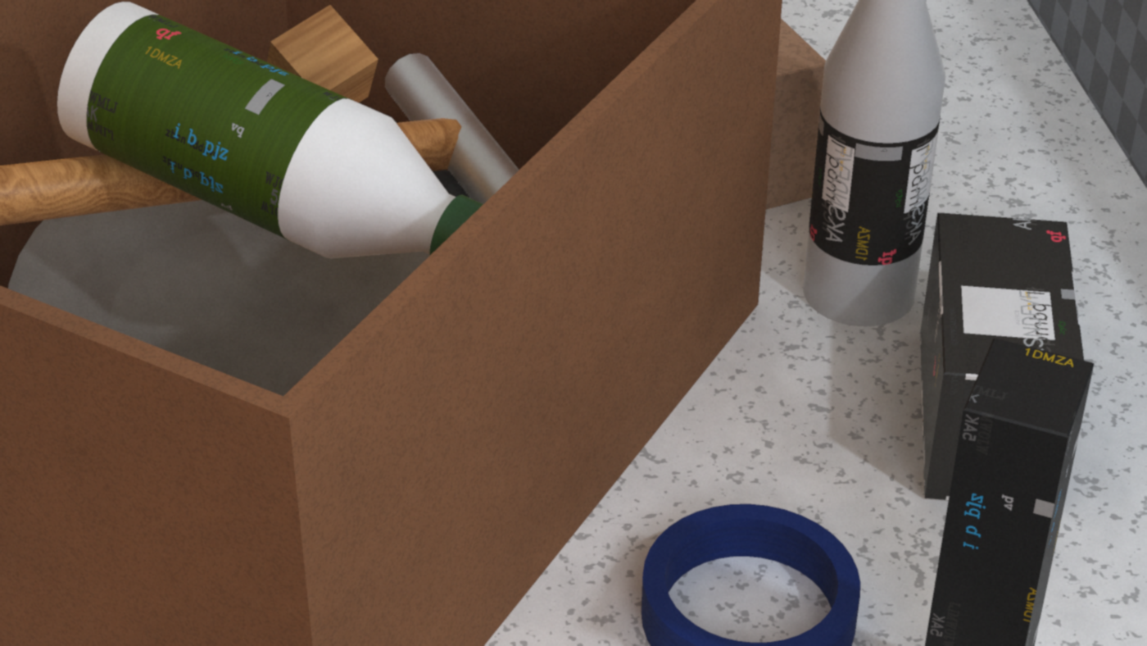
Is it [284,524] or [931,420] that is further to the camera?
[931,420]

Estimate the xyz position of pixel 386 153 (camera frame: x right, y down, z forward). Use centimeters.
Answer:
(-7.6, -6.9, 83.5)

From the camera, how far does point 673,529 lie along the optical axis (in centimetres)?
92.7

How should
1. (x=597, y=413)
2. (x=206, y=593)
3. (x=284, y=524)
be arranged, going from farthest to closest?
(x=597, y=413), (x=206, y=593), (x=284, y=524)

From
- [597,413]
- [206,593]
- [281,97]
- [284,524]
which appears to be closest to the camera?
[284,524]

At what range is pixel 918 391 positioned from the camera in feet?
3.418

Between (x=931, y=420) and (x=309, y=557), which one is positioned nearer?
(x=309, y=557)

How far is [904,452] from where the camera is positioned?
100.5cm

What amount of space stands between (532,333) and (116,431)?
0.600 ft

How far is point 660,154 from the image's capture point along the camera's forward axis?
0.907 m

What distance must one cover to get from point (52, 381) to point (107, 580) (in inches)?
3.84

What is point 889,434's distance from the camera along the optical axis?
1015 mm

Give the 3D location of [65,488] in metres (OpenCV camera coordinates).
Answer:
(-0.193, 0.063, 0.780)

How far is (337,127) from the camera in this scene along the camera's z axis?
833 millimetres

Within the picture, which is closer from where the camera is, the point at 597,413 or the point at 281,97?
the point at 281,97

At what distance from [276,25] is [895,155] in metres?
0.354

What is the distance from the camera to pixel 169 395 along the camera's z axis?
71.3 cm

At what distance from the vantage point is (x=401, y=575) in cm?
80.3

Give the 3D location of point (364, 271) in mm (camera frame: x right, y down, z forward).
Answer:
(-99, -24, 971)

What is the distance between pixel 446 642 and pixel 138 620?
13.2 cm

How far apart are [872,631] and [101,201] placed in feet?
1.267

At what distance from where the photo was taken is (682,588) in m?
0.932

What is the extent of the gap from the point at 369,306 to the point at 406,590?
7.41 inches
